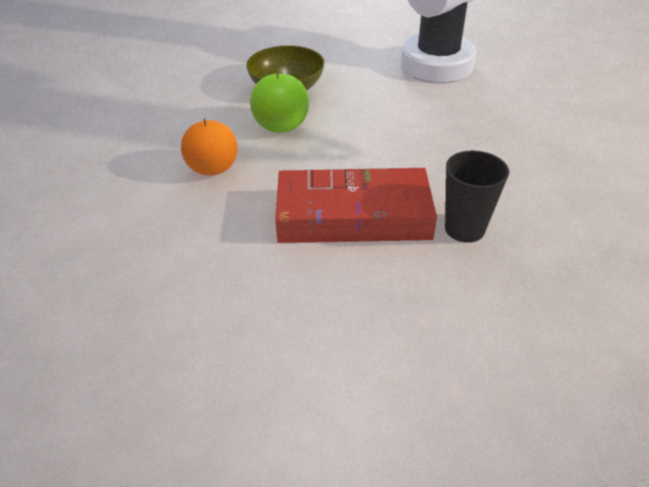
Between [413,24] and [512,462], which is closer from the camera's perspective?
[512,462]

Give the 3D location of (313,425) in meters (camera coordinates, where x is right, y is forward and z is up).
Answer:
(-0.009, 0.507, -0.157)

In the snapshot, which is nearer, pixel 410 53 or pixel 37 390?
pixel 37 390

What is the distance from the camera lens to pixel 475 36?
105.1 centimetres

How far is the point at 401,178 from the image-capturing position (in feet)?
2.287

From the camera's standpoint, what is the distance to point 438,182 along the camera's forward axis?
2.460 feet

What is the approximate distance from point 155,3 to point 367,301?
2.877 ft

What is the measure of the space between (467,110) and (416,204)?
282mm

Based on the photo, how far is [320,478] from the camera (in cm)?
47.3

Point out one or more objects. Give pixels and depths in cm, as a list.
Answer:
- bowl [287,63]: 95.2 cm

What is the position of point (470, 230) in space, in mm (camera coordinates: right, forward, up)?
(163, 652, 15)

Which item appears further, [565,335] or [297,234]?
[297,234]

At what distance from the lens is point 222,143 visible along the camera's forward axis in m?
0.725

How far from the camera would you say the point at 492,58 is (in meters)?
0.990

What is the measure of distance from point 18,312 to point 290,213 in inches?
11.79

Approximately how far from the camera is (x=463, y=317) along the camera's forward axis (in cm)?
59.0

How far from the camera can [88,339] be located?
57.7cm

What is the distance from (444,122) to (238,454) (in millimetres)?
562
